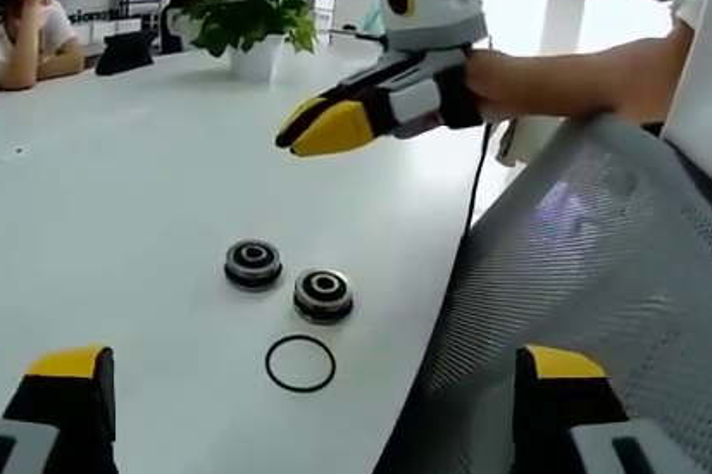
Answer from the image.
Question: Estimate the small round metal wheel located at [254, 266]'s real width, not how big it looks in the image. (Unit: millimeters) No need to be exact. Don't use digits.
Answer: Forty-one millimetres.

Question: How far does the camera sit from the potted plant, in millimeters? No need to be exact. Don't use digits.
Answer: Eight hundred twenty-three millimetres.

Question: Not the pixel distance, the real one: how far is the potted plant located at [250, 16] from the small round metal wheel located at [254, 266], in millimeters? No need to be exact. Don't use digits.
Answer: Seven hundred fifty-four millimetres.

